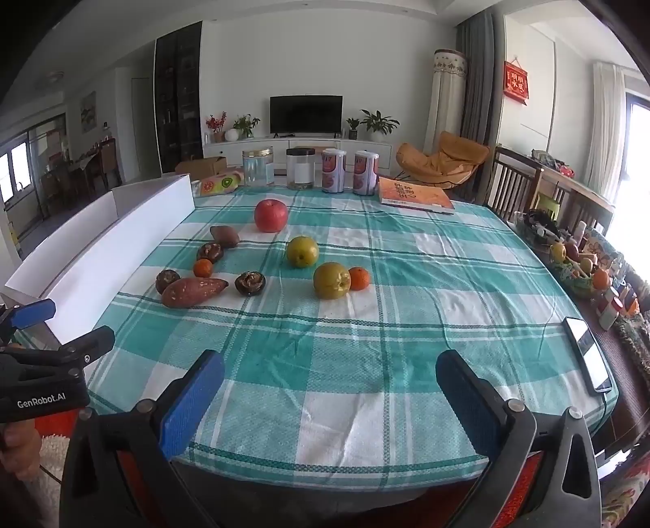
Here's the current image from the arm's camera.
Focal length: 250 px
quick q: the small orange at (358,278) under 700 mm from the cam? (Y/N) Y
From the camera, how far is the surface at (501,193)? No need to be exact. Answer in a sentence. The surface at (501,193) lies at roughly 1802 mm from the camera.
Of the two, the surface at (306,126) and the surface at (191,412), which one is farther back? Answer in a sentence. Between the surface at (306,126) and the surface at (191,412), the one lying at greater depth is the surface at (306,126).
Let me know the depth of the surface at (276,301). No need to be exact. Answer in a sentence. The surface at (276,301) has a depth from the camera of 322 mm.
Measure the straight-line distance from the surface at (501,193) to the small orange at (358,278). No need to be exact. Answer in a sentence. A straight line from the surface at (501,193) to the small orange at (358,278) would be 2278 mm long.
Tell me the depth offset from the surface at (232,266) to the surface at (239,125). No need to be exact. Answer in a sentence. Taking the surface at (232,266) as the reference, the surface at (239,125) is farther away by 2166 mm.
